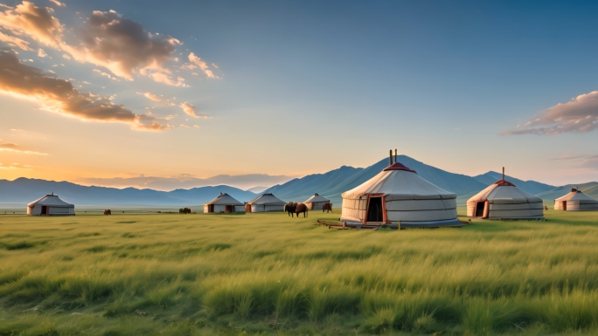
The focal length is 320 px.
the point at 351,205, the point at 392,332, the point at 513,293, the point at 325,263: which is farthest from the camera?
the point at 351,205

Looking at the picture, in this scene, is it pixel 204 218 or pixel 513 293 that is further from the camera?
pixel 204 218

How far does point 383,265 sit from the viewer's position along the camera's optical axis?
7.45 m

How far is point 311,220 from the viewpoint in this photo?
27.5 m

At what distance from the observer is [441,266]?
24.1 ft

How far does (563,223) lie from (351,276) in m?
22.6

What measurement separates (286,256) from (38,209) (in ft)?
170

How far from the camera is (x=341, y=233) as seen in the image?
16.5 meters

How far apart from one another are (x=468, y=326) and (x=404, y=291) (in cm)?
115

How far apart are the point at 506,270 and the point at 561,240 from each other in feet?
24.9

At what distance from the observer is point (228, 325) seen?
475cm

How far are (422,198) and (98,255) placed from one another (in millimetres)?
17047

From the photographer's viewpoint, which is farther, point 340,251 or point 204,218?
point 204,218

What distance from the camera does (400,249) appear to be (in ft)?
33.3

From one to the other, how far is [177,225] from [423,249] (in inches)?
752

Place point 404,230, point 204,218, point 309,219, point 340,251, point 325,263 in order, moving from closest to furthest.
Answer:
point 325,263
point 340,251
point 404,230
point 309,219
point 204,218

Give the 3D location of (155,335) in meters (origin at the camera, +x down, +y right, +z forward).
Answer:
(2.22, -1.91, 4.28)

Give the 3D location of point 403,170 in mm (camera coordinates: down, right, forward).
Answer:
(188, 7494, 23156)

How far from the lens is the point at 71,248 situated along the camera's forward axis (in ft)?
38.8

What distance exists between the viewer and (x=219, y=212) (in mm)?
52250

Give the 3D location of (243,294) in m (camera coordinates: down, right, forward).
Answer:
(2.09, -0.92, 5.32)

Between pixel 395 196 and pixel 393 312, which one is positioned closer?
pixel 393 312

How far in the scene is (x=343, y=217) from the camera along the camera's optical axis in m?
22.8
